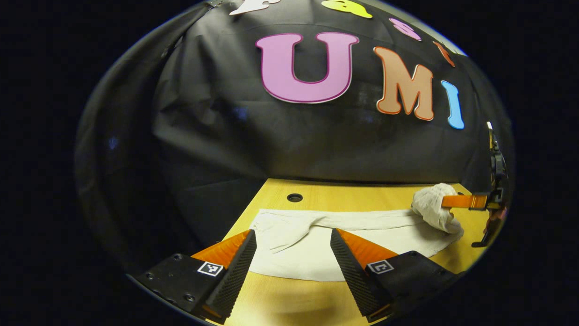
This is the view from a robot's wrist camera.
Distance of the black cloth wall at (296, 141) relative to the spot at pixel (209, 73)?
Best guess: 17.5 inches.
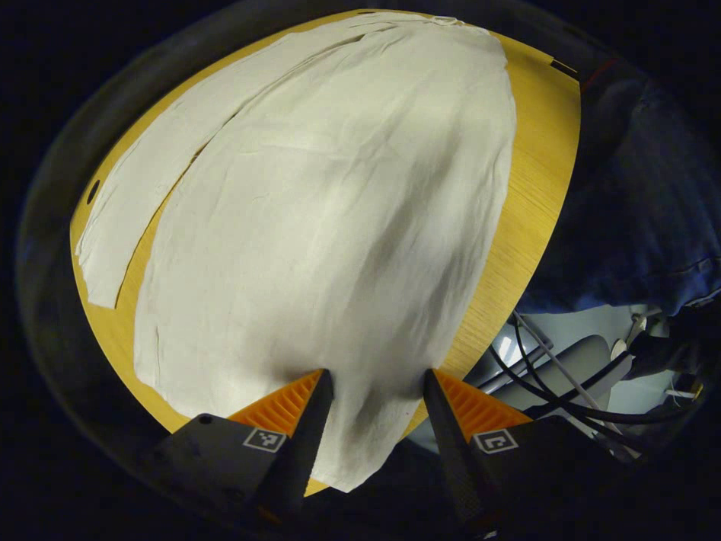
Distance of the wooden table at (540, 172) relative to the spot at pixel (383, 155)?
Best guess: 4.8 inches.
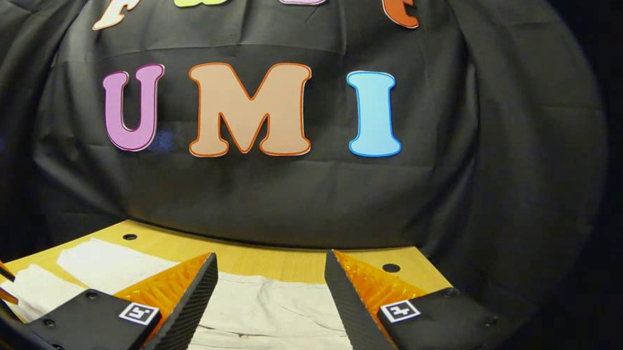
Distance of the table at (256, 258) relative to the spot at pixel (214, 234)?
Best guess: 6.7 inches.
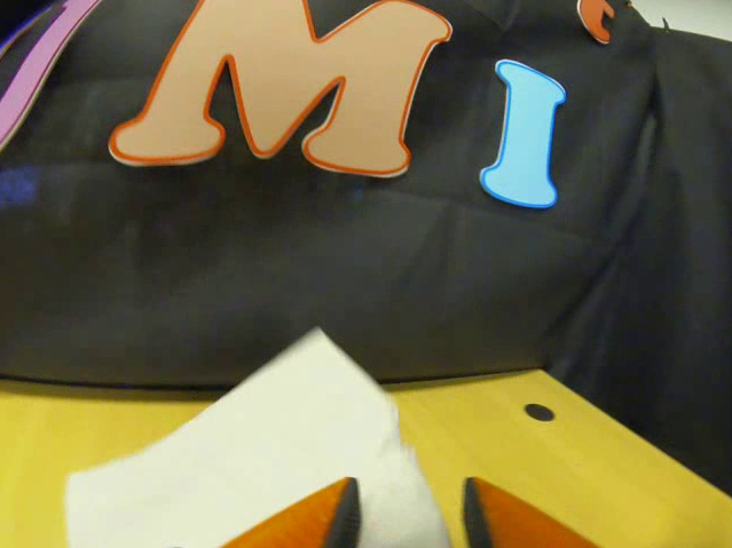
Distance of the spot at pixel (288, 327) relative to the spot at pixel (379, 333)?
Best guess: 4.7 inches.
